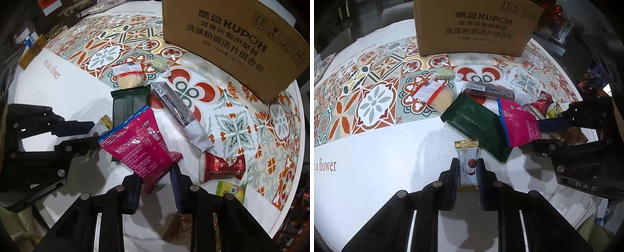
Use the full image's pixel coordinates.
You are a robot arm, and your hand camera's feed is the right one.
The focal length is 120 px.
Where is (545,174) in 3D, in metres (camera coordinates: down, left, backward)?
(0.061, -0.112, -0.136)

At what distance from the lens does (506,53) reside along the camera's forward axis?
0.716 feet

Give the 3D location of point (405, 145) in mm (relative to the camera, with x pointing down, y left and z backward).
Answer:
(17, 75, -129)

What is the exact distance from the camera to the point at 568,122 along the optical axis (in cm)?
10.0

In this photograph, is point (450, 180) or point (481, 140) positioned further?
point (481, 140)

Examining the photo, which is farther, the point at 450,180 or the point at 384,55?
the point at 384,55

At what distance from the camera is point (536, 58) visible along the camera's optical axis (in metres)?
0.251

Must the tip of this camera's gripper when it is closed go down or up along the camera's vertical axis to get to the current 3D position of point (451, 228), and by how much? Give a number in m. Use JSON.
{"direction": "down", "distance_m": 0.074}

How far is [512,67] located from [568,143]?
178 millimetres

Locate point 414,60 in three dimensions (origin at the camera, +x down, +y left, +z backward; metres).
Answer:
(-0.141, 0.103, -0.186)

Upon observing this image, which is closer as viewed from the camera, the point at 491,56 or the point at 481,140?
the point at 481,140

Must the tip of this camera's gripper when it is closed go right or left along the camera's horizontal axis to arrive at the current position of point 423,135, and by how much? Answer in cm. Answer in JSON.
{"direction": "left", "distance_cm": 5.2}

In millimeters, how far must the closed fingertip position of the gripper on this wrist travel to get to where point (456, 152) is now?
17

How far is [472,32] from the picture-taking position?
0.160 m

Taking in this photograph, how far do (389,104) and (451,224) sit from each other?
17.9cm

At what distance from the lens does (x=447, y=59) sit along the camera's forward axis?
0.193m

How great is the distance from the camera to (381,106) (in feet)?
0.470

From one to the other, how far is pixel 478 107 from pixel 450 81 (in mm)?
68

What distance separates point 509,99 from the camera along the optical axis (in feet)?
0.505

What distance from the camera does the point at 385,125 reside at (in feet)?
0.440

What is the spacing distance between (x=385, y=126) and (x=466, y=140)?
0.365 ft

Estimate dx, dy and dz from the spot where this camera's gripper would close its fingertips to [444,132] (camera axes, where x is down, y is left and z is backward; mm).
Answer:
(-33, 27, -10)

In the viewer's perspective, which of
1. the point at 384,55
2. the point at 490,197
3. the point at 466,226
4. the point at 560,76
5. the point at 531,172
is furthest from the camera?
the point at 560,76

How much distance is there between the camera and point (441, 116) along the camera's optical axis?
5.13 inches

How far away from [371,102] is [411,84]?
0.076m

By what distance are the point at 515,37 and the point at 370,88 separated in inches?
11.90

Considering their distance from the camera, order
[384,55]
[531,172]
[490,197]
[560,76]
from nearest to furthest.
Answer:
[490,197], [531,172], [384,55], [560,76]
